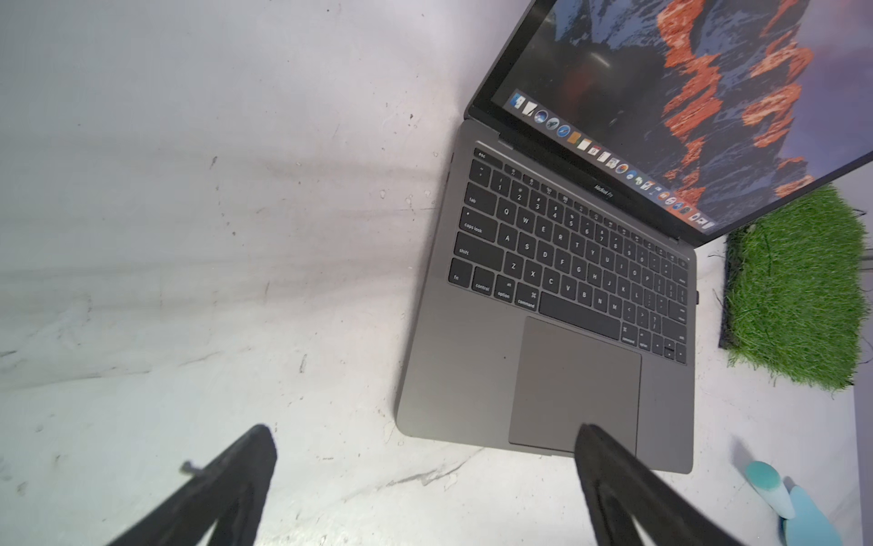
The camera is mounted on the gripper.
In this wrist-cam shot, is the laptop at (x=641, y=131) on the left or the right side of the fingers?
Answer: right
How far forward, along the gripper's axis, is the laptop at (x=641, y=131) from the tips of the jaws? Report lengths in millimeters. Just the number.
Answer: 191
